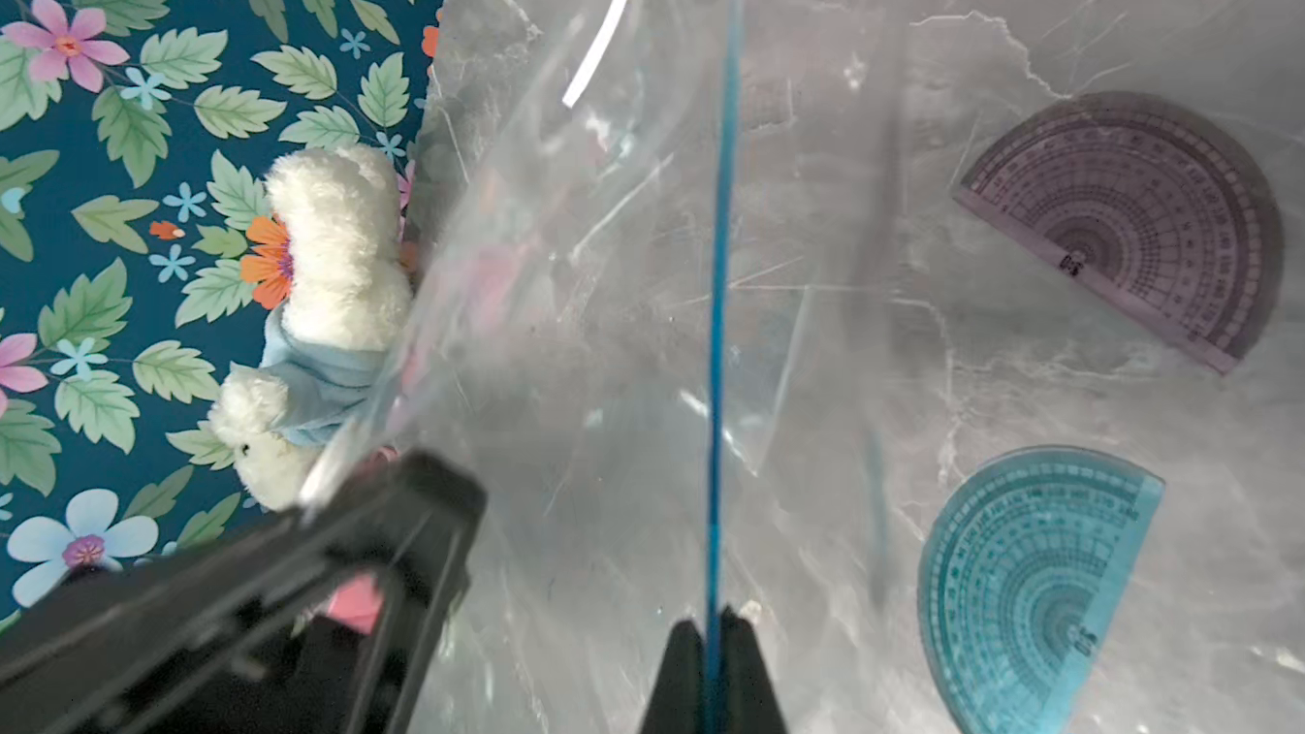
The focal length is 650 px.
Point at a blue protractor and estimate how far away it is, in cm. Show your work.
Position in the image: (1036, 538)
Edges: (957, 722), (1077, 448)
Size in pixels = sqrt((1077 - 957)**2 + (722 - 448)**2) = 299 px
Real size ~ 9.2 cm
Depth = focal length * real size / size in pixels = 650 * 9.2 / 299 = 20.0 cm
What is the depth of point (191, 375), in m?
0.586
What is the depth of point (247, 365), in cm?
61.7
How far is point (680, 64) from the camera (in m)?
0.376
